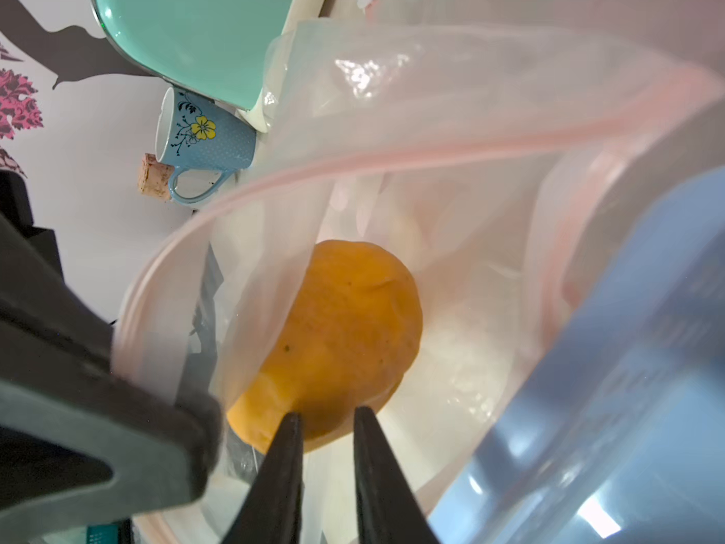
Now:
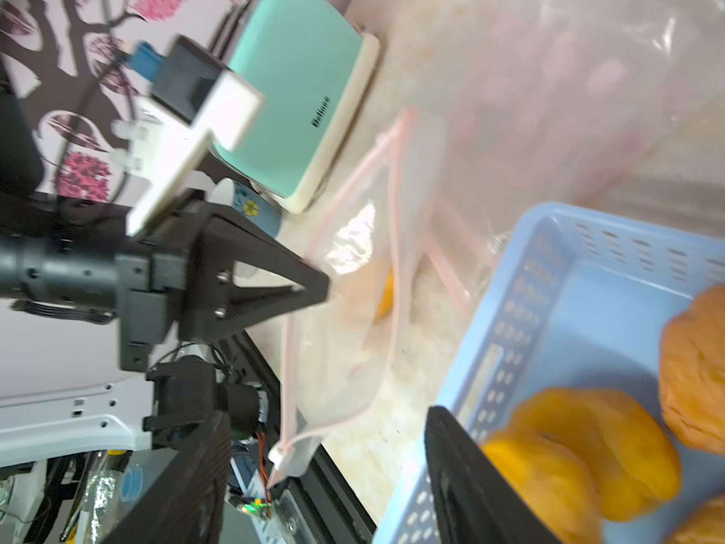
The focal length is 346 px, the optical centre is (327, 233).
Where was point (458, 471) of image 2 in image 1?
on the gripper
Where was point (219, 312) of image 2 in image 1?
moved
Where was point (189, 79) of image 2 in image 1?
moved
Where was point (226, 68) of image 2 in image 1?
moved
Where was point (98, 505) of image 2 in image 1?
hidden
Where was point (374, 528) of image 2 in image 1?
out of view
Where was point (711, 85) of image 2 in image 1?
out of view
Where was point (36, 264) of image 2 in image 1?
out of view
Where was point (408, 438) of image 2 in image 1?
hidden
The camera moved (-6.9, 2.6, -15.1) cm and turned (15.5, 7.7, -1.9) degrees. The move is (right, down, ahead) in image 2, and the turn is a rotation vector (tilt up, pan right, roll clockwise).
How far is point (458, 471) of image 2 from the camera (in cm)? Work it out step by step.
In image 1: it moves with the camera, so can't triangulate
Depth by eye: about 7.3 cm
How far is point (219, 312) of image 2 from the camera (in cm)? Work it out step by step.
In image 1: it moved, so can't triangulate
Depth by eye: about 19.6 cm
